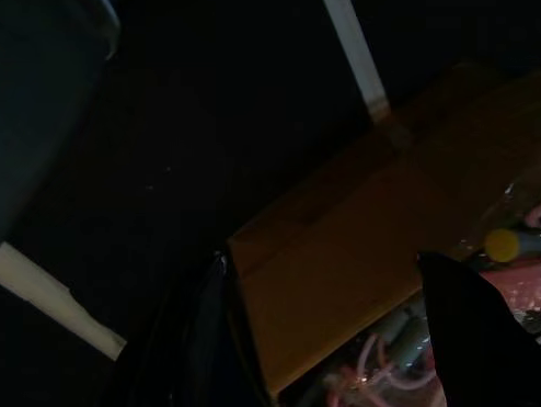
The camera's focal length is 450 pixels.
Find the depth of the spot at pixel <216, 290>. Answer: 10.0 cm
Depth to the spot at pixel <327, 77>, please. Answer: 64.4 cm
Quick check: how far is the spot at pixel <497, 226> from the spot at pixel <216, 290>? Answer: 39.6 cm
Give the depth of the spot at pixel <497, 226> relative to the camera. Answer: 42.0 cm
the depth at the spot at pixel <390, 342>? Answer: 47.7 cm
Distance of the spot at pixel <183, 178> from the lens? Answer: 66.0 cm
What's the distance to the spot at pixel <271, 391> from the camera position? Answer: 45.2 cm
